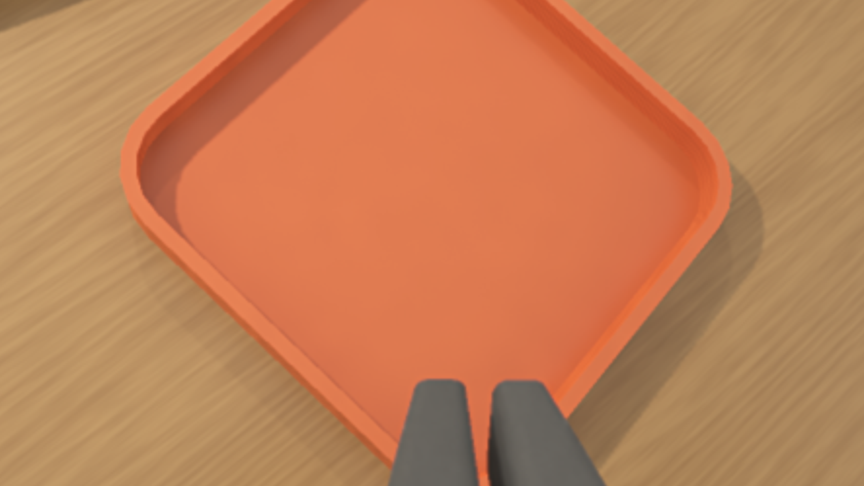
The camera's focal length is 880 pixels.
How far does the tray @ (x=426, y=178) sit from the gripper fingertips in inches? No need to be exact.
It's 4in.
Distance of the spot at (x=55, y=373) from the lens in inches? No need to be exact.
Its depth is about 8in.
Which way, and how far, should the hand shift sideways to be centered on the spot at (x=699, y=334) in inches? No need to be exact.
Should be 3in to the right.
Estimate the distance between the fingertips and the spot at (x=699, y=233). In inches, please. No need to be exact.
The spot at (x=699, y=233) is 5in away.
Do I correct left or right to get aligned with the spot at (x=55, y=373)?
Going by the photo, left.
